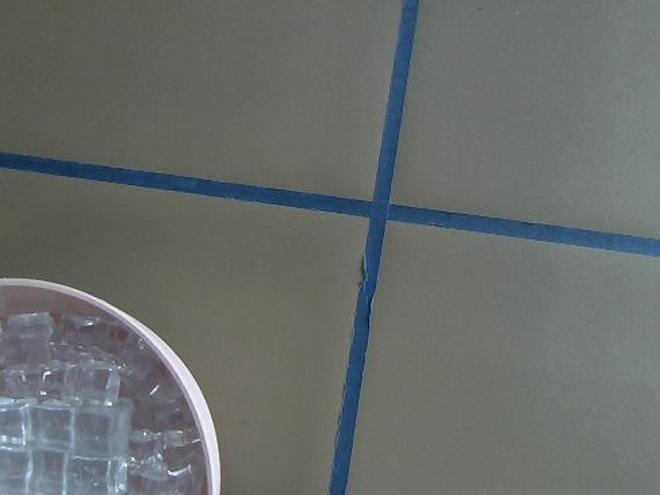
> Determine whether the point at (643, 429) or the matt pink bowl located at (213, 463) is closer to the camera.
The matt pink bowl located at (213, 463), it seems.
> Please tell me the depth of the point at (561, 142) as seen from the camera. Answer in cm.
37.9 cm from the camera.
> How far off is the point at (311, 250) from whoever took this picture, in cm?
Roughly 38.7 cm from the viewpoint.
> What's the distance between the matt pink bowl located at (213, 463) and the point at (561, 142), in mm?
Looks like 270 mm.
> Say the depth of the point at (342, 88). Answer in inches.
Roughly 15.6 in.
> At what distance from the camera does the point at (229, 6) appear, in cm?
Depth: 40.7 cm.
